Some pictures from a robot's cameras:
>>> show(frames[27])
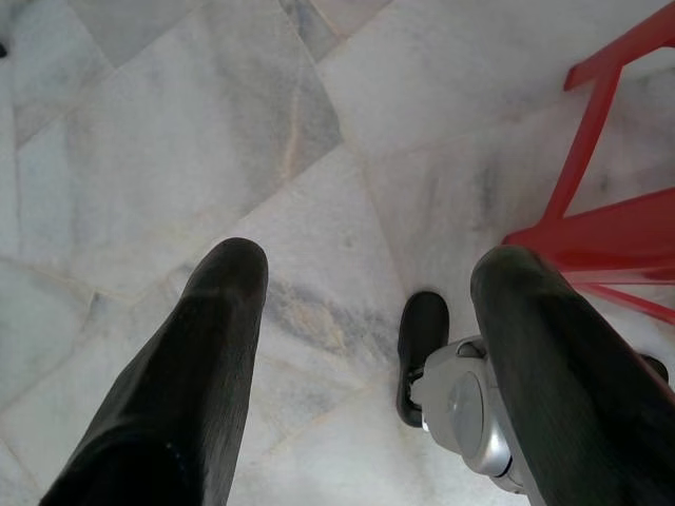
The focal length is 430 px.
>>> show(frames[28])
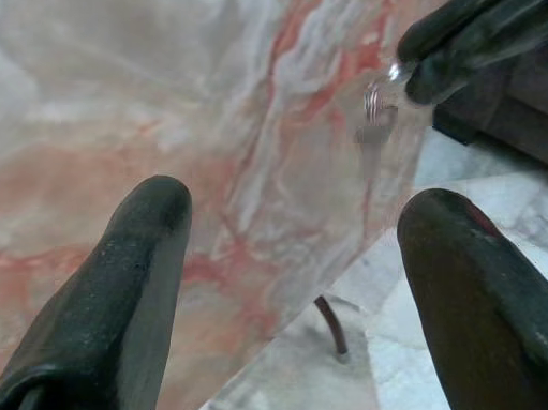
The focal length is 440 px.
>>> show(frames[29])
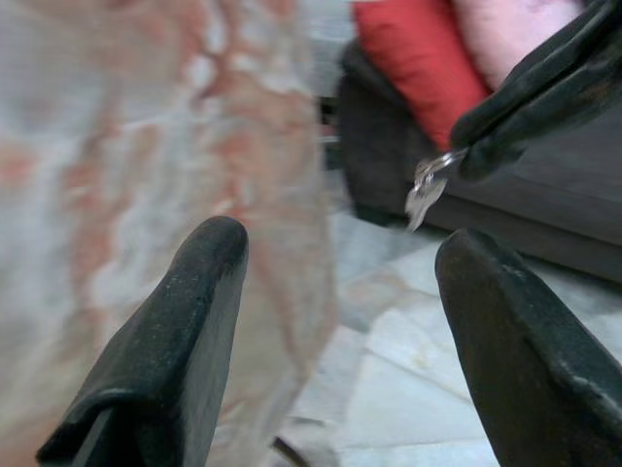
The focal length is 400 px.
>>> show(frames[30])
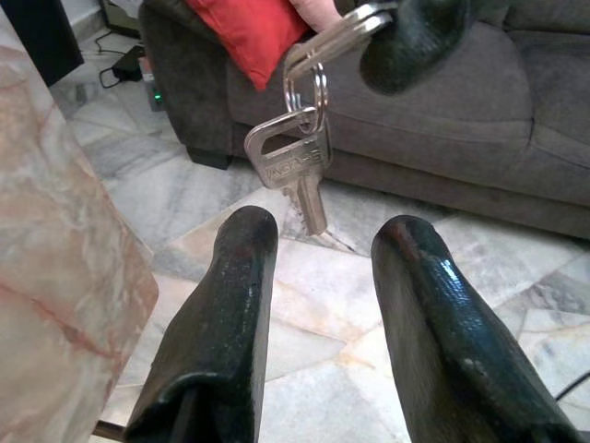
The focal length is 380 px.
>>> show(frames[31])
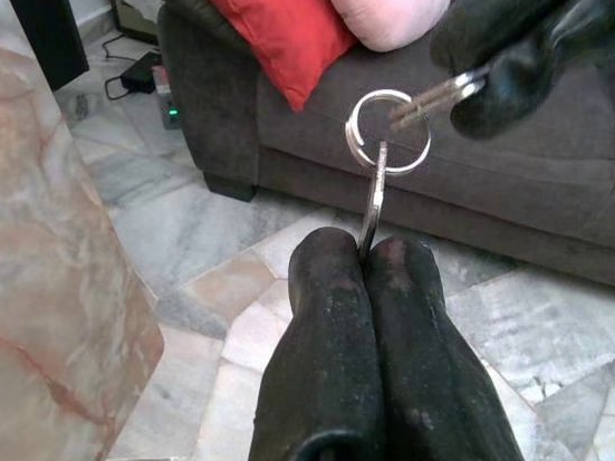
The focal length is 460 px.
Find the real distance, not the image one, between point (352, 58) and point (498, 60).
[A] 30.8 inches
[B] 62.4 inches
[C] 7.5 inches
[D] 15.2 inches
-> A
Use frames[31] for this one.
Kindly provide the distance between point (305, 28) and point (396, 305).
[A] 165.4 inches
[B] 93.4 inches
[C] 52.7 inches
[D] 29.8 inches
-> D
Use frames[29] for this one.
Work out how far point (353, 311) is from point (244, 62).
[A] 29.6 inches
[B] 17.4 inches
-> A
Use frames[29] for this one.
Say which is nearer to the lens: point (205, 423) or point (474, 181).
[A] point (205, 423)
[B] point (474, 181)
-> A
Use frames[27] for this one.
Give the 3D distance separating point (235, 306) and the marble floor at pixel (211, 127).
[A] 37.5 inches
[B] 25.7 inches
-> B
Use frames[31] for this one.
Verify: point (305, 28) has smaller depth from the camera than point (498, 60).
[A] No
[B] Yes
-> A
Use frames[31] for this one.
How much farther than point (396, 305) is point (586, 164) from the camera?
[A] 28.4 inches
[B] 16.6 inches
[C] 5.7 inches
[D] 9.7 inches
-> A
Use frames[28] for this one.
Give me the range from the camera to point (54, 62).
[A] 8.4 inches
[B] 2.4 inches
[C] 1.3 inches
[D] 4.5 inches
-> A
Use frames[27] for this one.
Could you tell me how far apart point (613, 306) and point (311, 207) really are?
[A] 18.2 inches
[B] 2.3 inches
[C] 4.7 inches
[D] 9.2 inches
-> A
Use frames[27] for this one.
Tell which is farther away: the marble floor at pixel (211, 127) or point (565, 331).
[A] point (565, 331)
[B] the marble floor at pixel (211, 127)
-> B
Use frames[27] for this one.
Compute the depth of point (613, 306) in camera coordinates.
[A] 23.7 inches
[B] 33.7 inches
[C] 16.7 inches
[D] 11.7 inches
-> A
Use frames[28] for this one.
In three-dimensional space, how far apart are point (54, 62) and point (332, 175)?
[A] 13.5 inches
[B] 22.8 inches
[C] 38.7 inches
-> A
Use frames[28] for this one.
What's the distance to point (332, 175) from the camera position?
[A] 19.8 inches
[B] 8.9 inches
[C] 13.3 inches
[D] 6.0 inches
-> A
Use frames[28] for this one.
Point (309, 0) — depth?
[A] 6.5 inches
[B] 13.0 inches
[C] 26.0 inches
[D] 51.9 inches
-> B
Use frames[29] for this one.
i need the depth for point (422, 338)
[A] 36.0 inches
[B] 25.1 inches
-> A
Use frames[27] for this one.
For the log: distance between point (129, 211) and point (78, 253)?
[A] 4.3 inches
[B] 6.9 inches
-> A
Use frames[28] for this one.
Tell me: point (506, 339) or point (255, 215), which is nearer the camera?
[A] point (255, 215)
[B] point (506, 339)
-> B
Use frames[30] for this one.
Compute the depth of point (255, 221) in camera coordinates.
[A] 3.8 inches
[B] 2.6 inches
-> A
